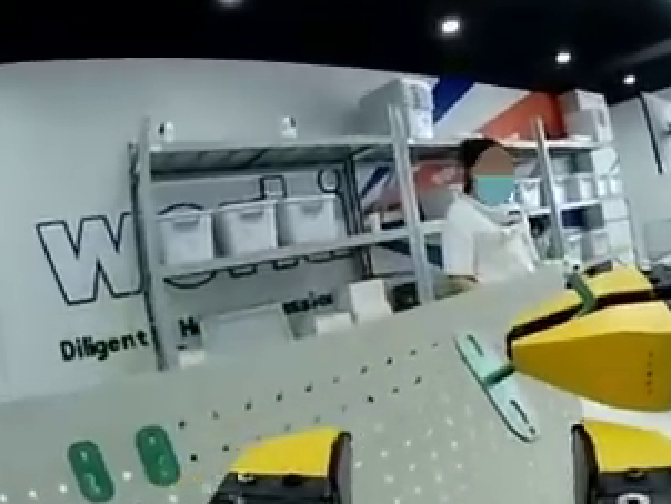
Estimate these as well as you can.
The picture puts the surface at column 87, row 347 at a depth of 2.32 m.
Measured from the camera, the surface at column 338, row 260 is 3.15 m away.
In the real scene, the surface at column 118, row 331 and the surface at column 223, row 407 are separated by 2.42 m, point to point.
Straight-line distance, the surface at column 527, row 34 to the surface at column 332, row 238: 2.81 m.
Along the camera's viewing axis, the surface at column 118, row 331 is 2.42 m out.
For the surface at column 332, row 238 versus the surface at column 656, row 9, the deeper object is the surface at column 656, row 9.
